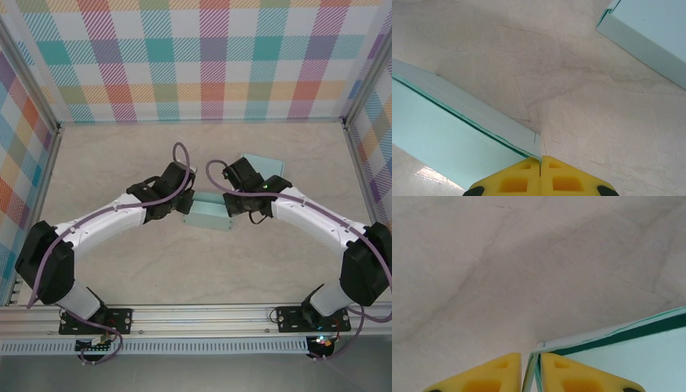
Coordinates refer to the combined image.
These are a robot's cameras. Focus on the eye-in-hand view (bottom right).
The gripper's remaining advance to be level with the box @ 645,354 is 1.9 cm.
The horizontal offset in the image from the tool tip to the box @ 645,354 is 5.8 cm to the right.
